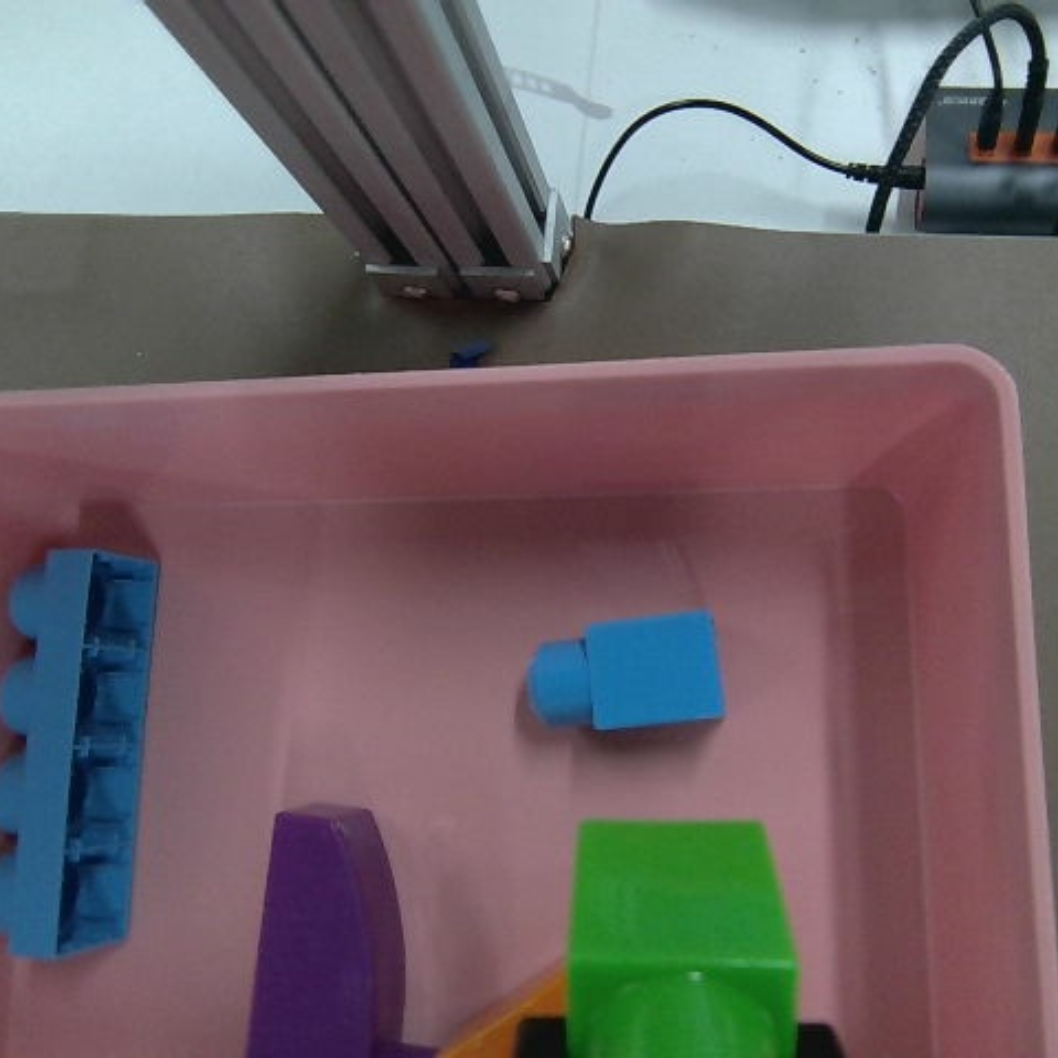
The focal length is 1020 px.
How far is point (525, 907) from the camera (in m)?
0.32
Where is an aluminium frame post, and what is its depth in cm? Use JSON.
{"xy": [439, 155], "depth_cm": 27.6}
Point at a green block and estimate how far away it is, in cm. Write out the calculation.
Position in the image: (677, 946)
Edges: (569, 938), (792, 938)
Apparent span = 792 - 569 = 223 px
True span ≈ 3.0 cm
Depth = focal length · true span / apparent span = 1020 · 3.0 / 223 = 13.7 cm
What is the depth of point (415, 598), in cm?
34.9
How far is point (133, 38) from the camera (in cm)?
54.6
